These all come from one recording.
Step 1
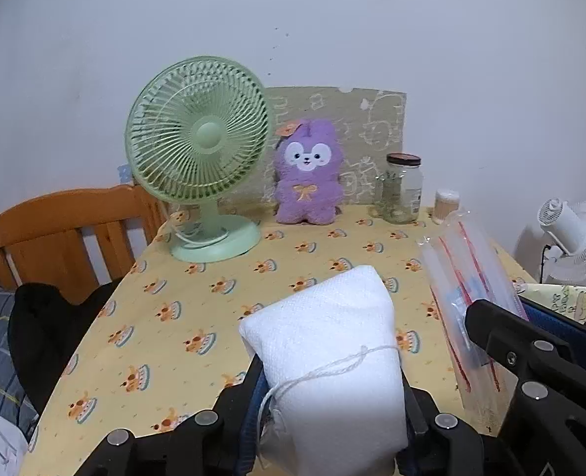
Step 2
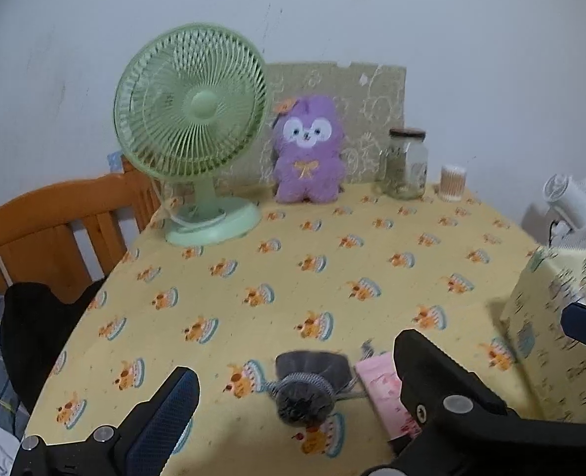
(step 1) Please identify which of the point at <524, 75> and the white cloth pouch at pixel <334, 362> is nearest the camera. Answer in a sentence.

Looking at the point at <524, 75> and the white cloth pouch at pixel <334, 362>, the camera sits closer to the white cloth pouch at pixel <334, 362>.

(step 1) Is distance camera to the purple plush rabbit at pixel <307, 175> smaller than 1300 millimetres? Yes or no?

Yes.

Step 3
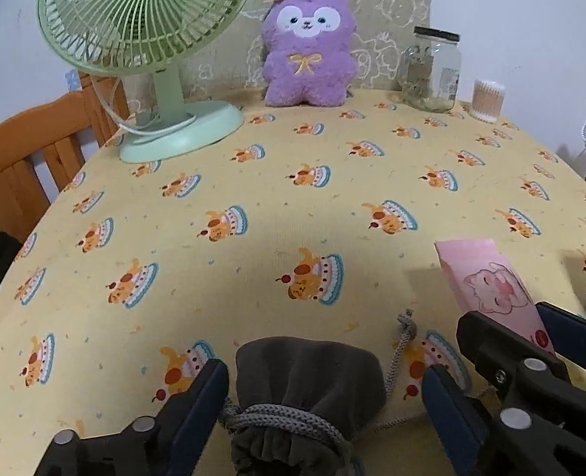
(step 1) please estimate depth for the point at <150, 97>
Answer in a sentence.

The z-distance from the camera to the point at <150, 97> is 336 millimetres.

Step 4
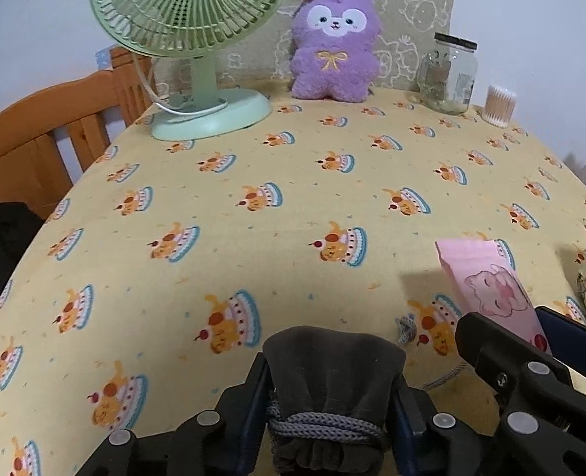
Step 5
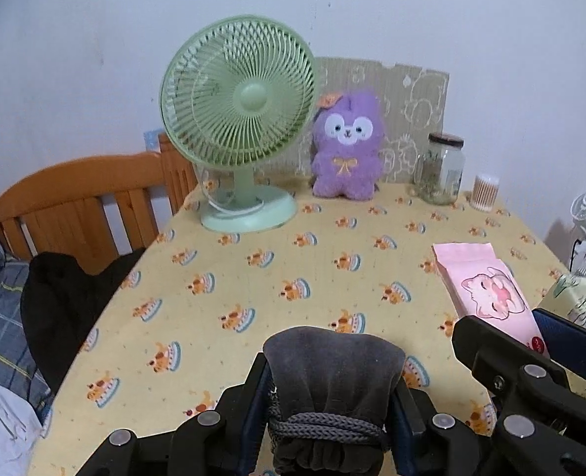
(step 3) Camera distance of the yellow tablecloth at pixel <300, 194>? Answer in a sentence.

The yellow tablecloth at pixel <300, 194> sits 236 millimetres from the camera.

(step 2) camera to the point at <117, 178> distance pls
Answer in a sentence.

From the lens, the point at <117, 178> is about 610 millimetres away.

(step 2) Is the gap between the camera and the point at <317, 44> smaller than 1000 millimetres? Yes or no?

Yes.

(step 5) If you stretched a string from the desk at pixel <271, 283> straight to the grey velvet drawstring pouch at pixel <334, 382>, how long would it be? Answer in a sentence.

The 3D distance between the desk at pixel <271, 283> and the grey velvet drawstring pouch at pixel <334, 382> comes to 283 millimetres.

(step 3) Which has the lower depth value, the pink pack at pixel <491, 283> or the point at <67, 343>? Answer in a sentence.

Of the pink pack at pixel <491, 283> and the point at <67, 343>, the lower depth value goes to the pink pack at pixel <491, 283>.

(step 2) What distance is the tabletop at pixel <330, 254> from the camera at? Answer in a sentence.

In camera coordinates, the tabletop at pixel <330, 254> has a depth of 406 millimetres.

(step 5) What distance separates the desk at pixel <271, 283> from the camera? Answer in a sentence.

Along the camera's viewing axis, the desk at pixel <271, 283> is 364 millimetres out.

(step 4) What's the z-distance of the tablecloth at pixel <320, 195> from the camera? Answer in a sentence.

Along the camera's viewing axis, the tablecloth at pixel <320, 195> is 242 millimetres out.

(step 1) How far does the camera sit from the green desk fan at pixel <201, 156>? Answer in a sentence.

The distance between the lens and the green desk fan at pixel <201, 156> is 389 millimetres.

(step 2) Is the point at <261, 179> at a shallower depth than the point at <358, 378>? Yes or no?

No.

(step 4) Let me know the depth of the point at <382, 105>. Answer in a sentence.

The estimated depth of the point at <382, 105> from the camera is 434 millimetres.

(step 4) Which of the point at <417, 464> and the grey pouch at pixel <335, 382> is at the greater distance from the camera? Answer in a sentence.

Comparing the point at <417, 464> with the grey pouch at pixel <335, 382>, the object at greater depth is the grey pouch at pixel <335, 382>.

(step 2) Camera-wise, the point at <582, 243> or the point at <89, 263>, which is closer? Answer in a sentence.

Of the two, the point at <582, 243> and the point at <89, 263>, the one nearest the camera is the point at <582, 243>.

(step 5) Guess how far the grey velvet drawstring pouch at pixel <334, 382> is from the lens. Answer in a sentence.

The depth of the grey velvet drawstring pouch at pixel <334, 382> is 84 millimetres.

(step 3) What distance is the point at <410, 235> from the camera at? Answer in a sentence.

Measured from the camera, the point at <410, 235> is 194 millimetres away.

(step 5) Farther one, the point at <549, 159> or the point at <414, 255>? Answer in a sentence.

Of the point at <549, 159> and the point at <414, 255>, the more remote from the camera is the point at <549, 159>.

